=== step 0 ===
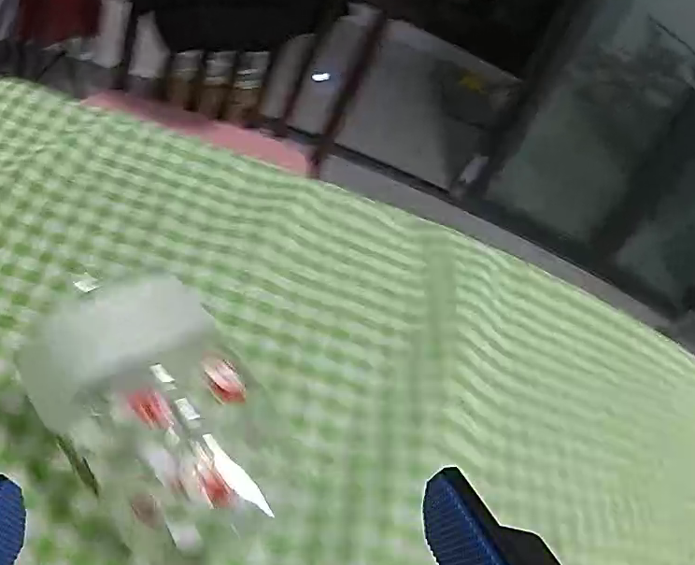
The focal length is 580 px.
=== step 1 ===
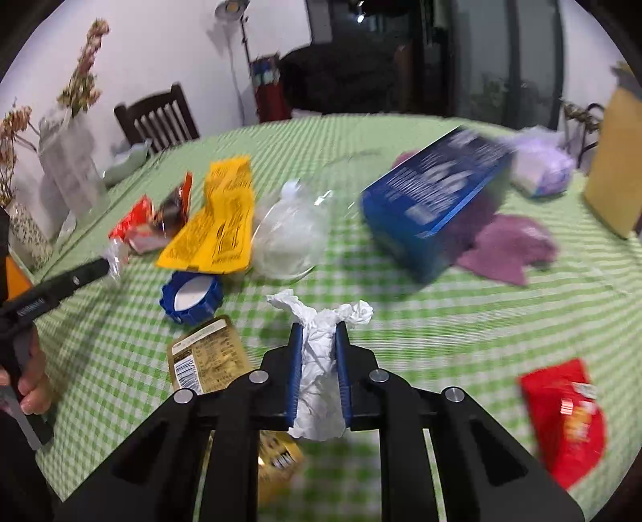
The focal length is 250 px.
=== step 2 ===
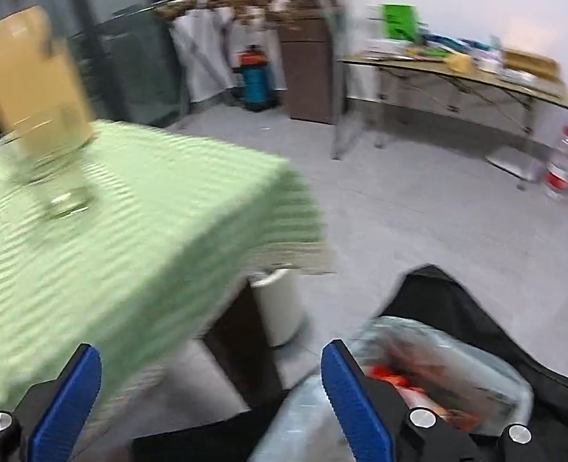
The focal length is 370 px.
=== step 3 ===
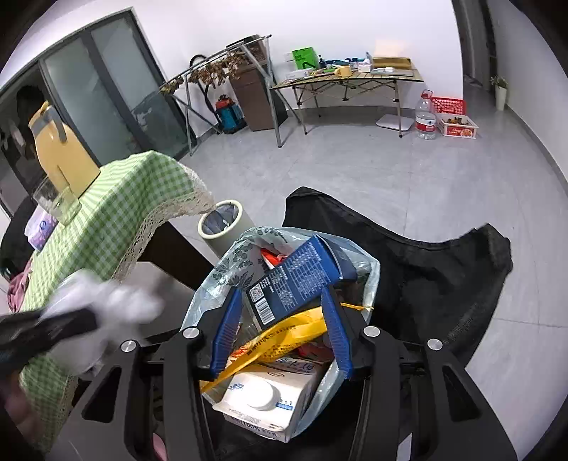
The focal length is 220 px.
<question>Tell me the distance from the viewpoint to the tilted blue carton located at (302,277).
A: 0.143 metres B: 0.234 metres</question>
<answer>B</answer>
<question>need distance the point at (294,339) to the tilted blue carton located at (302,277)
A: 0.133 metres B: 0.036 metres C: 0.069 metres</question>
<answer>C</answer>
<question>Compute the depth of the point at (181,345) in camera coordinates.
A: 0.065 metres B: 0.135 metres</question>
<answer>A</answer>
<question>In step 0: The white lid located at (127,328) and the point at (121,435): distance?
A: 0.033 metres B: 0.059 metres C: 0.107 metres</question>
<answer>A</answer>
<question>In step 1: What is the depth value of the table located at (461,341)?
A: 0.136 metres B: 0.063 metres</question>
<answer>A</answer>
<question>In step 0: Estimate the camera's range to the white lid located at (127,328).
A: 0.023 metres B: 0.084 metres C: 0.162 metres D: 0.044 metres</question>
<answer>C</answer>
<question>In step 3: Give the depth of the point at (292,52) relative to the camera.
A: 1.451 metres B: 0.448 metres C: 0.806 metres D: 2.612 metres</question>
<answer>A</answer>
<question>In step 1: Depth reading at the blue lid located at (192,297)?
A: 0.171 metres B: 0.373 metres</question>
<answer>A</answer>
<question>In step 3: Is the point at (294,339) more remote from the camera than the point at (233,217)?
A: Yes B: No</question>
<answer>B</answer>
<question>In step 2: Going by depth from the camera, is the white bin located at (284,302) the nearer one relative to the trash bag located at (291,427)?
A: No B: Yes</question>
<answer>A</answer>
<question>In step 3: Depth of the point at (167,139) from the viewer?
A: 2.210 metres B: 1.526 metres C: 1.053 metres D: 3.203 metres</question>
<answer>A</answer>
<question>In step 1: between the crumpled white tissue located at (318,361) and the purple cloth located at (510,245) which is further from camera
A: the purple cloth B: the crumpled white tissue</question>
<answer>A</answer>
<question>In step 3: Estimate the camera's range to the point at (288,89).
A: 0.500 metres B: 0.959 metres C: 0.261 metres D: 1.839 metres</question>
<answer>D</answer>
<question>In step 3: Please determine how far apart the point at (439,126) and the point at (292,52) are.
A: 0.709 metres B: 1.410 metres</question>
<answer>B</answer>
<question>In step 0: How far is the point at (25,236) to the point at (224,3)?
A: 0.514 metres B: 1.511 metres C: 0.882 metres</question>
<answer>A</answer>
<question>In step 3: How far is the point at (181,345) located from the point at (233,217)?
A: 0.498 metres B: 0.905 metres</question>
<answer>B</answer>
